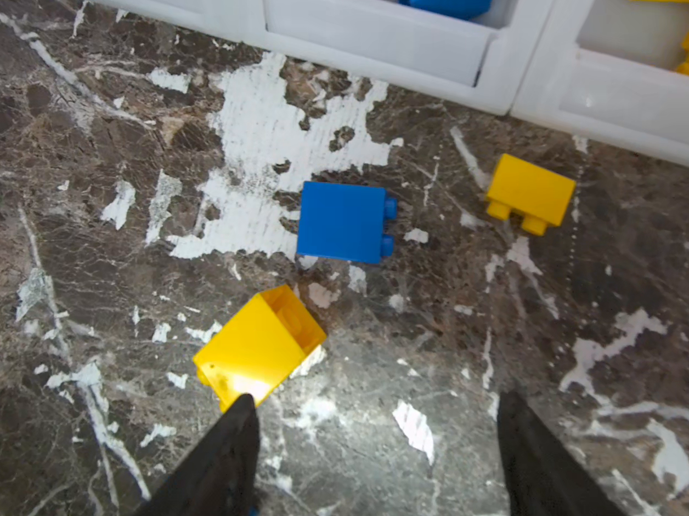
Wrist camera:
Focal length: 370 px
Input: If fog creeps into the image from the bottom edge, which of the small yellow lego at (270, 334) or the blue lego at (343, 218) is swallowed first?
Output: The small yellow lego.
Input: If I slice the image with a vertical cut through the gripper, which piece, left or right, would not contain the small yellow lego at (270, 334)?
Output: Right.
